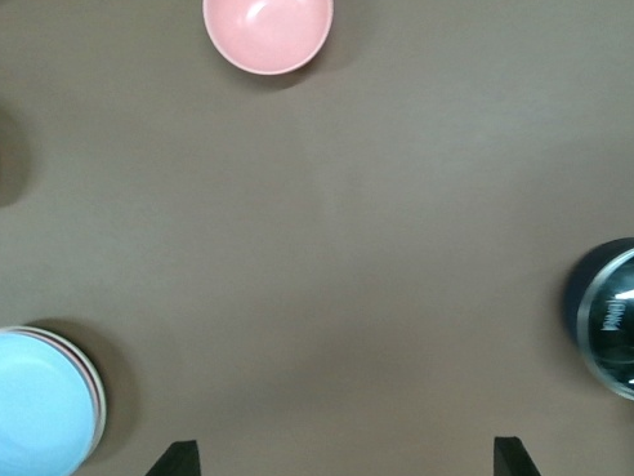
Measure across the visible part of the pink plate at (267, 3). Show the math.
Actual size ≈ 14.0 cm
Edge pixels: (204, 14), (331, 14)
Size in the image = 331 - 204 = 127 px
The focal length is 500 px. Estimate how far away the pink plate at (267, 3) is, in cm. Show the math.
Distance = focal length * actual size / size in the image = 500 * 14.0 / 127 = 55.1 cm
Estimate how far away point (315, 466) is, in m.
0.631
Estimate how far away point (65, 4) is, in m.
0.585
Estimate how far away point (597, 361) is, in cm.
50.6
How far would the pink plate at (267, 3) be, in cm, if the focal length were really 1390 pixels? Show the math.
Distance = focal length * actual size / size in the image = 1390 * 14.0 / 127 = 153.2 cm
